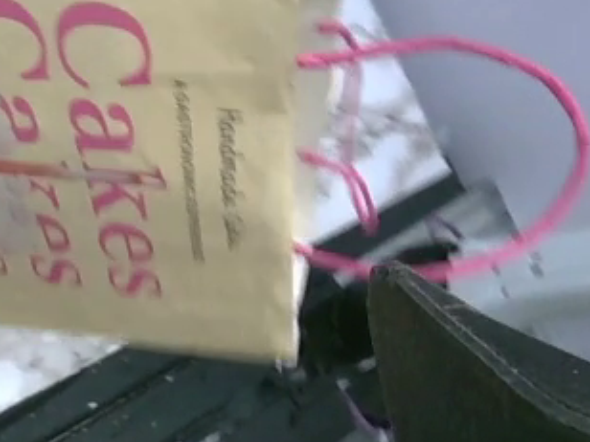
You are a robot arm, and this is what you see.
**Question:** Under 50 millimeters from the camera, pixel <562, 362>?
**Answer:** no

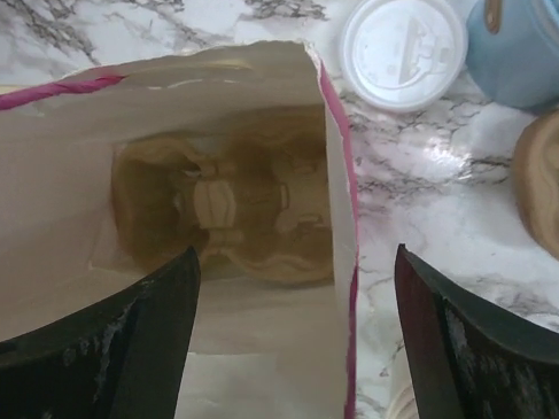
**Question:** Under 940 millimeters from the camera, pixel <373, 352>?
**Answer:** yes

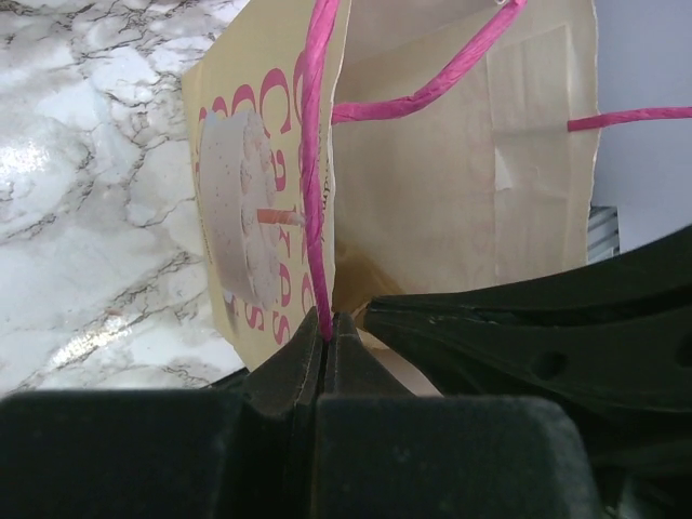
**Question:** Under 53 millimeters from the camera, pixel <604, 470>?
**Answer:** no

